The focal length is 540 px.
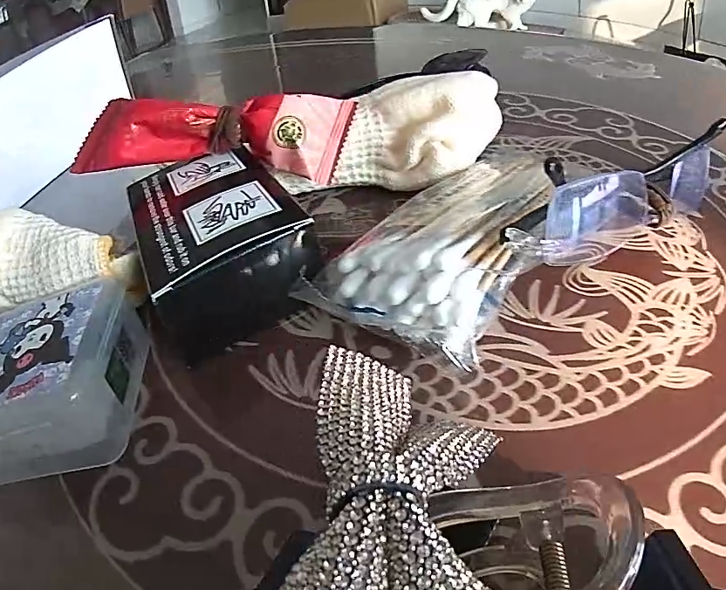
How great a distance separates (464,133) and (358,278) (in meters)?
0.10

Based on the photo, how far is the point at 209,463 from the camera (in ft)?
0.49

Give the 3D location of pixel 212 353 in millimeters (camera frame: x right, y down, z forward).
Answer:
(-53, 19, 183)

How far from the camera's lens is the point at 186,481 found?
0.480 ft

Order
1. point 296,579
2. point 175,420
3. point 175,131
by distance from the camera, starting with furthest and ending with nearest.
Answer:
1. point 175,131
2. point 175,420
3. point 296,579

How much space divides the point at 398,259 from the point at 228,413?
0.07 m

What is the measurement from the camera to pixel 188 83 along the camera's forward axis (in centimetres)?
49.2

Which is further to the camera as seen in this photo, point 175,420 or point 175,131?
point 175,131

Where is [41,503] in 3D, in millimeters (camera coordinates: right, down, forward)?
(-114, 62, 150)

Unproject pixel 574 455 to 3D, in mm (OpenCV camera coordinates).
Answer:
(55, 42, 129)

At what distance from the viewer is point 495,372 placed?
0.16 m

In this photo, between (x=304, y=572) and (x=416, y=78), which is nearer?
(x=304, y=572)

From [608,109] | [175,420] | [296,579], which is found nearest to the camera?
[296,579]

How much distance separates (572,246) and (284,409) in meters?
0.11

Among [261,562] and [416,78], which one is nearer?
[261,562]

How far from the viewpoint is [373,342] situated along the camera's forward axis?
0.570 ft

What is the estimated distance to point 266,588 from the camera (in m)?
0.08

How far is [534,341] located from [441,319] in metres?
0.03

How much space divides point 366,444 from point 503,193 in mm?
115

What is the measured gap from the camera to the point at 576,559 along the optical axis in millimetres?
106

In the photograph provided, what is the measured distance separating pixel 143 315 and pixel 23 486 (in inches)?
3.28

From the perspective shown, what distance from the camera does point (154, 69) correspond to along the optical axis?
0.61 m

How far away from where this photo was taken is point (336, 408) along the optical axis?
0.12 metres
